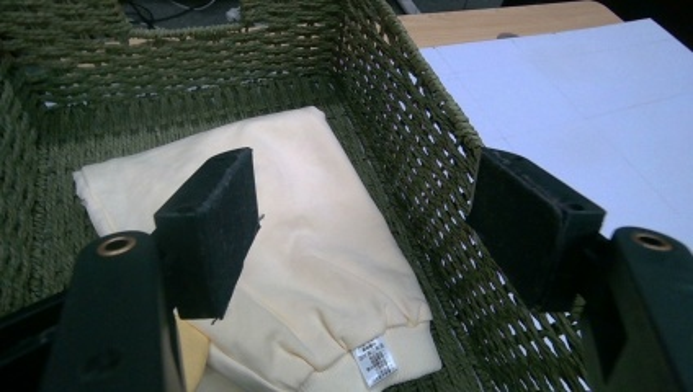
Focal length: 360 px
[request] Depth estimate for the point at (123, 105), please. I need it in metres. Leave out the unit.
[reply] 0.31
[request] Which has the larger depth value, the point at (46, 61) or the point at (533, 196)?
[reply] point at (46, 61)
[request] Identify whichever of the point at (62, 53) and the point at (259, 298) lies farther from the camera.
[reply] point at (62, 53)
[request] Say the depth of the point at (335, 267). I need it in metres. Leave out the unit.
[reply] 0.22
